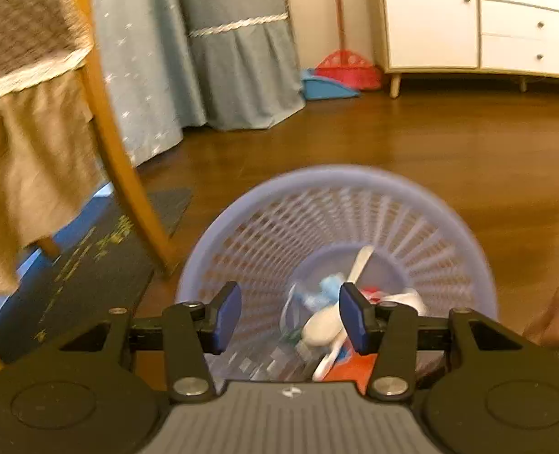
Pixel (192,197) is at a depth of 33.2 inches.
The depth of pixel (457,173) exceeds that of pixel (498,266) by 9.9 inches.
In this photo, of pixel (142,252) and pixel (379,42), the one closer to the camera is pixel (142,252).
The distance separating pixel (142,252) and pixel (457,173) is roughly 29.5 inches.
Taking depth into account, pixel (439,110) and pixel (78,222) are 48.5 inches apart.
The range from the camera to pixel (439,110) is 42.9 inches.
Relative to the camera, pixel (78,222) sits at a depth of 31.9 inches.
